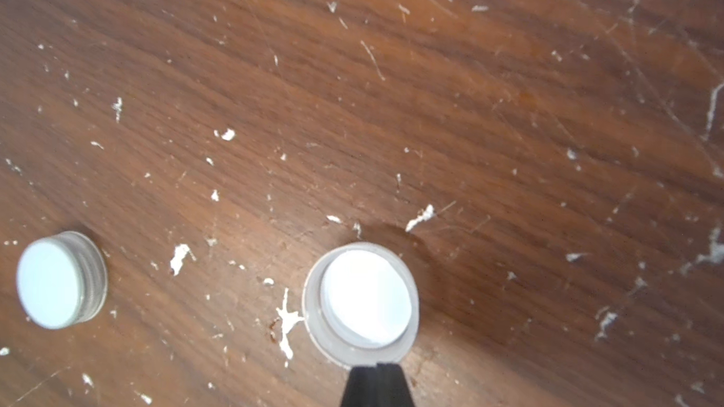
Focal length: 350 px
true width of the white bottle cap at (61,266) = 4.1 centimeters
